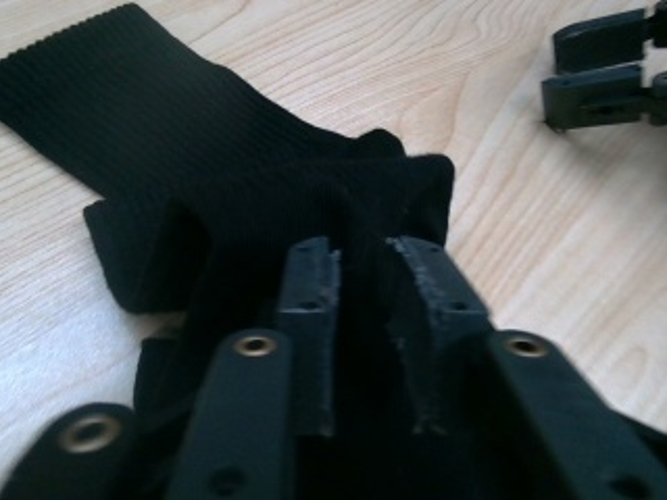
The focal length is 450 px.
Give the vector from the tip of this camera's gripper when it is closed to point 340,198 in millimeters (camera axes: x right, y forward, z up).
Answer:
(-4, 5, 21)

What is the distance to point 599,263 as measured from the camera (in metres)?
0.187

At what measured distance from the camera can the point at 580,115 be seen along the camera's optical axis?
0.209 meters

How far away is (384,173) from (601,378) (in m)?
0.106

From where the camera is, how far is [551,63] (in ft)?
0.821

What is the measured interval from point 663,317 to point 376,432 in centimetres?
14.9

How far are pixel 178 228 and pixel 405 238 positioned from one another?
5.4 centimetres

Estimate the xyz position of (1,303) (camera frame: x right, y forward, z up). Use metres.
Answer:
(-0.094, 0.125, -0.015)

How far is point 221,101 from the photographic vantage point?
17.5 cm

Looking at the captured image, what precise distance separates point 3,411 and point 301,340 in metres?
0.090

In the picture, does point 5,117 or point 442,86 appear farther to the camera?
point 442,86

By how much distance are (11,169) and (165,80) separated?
0.064 meters

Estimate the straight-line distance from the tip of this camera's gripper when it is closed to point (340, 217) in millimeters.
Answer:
17

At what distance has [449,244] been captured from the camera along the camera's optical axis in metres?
0.173

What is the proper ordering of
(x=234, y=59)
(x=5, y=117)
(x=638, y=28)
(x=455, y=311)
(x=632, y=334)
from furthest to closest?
(x=638, y=28)
(x=234, y=59)
(x=632, y=334)
(x=5, y=117)
(x=455, y=311)

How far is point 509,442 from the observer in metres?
0.062

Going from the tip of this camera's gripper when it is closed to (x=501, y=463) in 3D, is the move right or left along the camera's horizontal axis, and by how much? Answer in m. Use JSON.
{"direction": "right", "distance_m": 0.018}

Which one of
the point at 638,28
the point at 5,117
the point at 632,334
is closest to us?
the point at 5,117

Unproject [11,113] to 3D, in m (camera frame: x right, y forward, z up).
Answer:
(-0.112, 0.152, 0.047)

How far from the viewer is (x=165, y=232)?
0.355 ft

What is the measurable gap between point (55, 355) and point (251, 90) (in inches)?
4.72

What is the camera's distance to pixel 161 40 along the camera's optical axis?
0.600ft

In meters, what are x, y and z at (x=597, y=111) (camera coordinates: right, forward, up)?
(0.117, 0.204, 0.062)

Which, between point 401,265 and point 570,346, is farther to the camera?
point 570,346

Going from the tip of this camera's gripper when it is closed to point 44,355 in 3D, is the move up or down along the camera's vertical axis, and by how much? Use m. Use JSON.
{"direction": "down", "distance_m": 0.021}

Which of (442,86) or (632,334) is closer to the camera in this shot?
(632,334)

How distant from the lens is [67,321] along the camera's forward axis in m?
0.127
